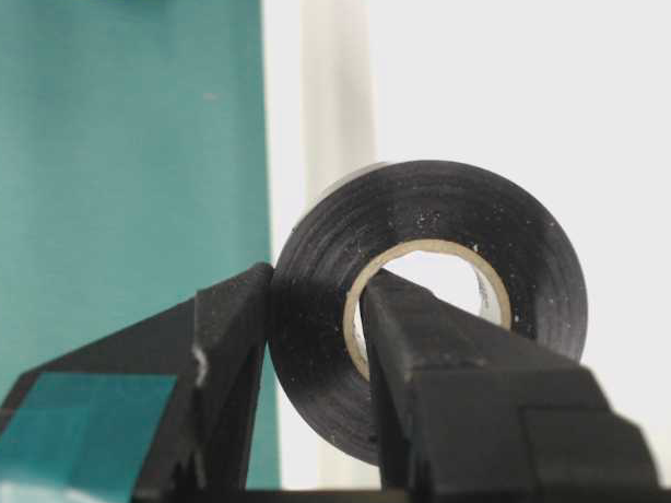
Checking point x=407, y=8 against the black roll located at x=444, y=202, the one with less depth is the black roll located at x=444, y=202.
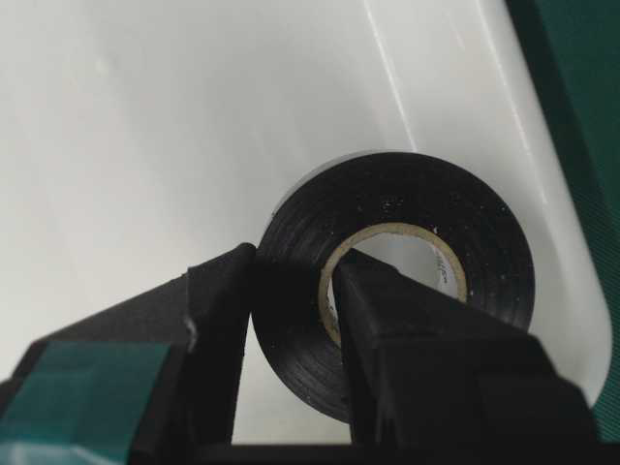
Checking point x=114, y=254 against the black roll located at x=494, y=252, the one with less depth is the black roll located at x=494, y=252.
